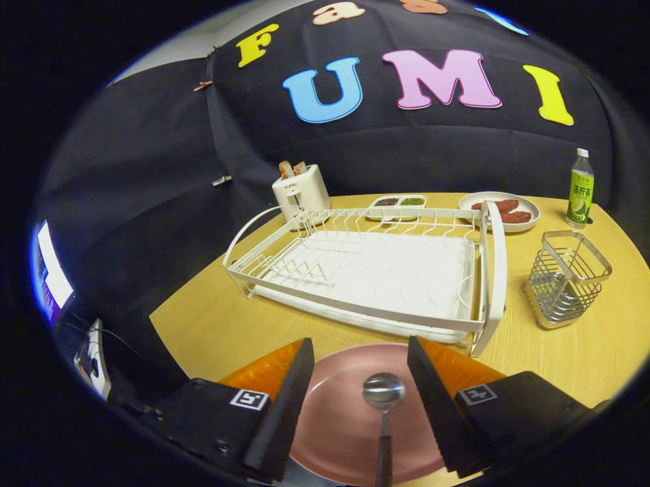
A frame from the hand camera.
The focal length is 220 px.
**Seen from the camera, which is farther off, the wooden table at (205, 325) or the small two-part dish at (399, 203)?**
the small two-part dish

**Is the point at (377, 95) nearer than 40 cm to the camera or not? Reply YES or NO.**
NO

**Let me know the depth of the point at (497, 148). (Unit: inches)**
18.6 in

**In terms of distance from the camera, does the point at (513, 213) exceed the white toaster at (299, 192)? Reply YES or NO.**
NO

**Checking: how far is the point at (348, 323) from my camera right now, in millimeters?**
273 mm

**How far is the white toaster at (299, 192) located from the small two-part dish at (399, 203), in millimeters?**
270 mm

